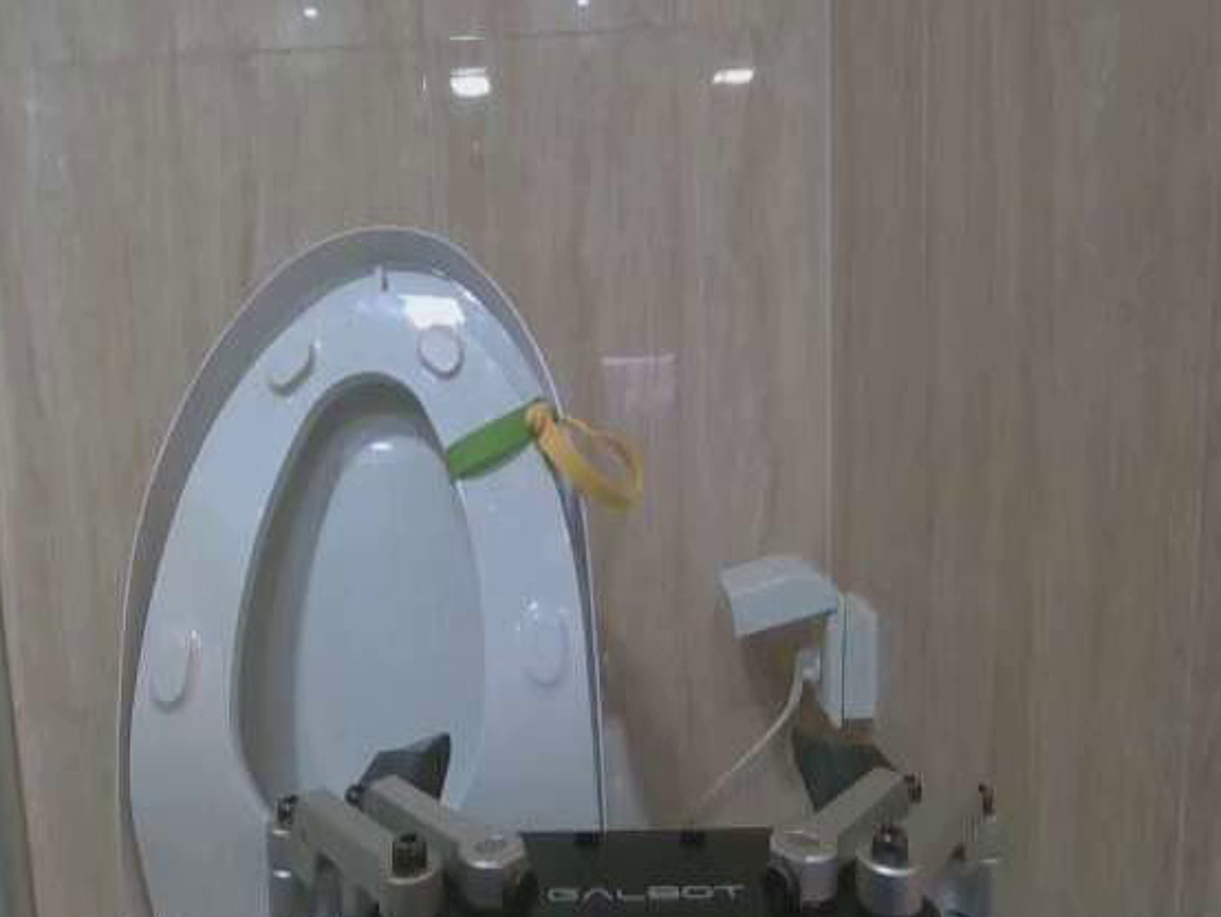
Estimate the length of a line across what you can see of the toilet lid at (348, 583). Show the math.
Real span: about 36.3 cm
Opposite edges: (126, 595), (587, 572)
Span in the image = sqrt((587 - 126)^2 + (595 - 572)^2) = 462 px
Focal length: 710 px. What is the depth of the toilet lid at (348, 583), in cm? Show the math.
Depth = focal length * real span / span in the image = 710 * 36.3 / 462 = 55.8 cm
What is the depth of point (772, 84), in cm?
86.5
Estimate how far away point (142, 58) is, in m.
0.859
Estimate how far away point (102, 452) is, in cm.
87.7
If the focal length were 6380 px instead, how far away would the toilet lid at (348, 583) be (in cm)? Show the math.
Depth = focal length * real span / span in the image = 6380 * 36.3 / 462 = 501.3 cm
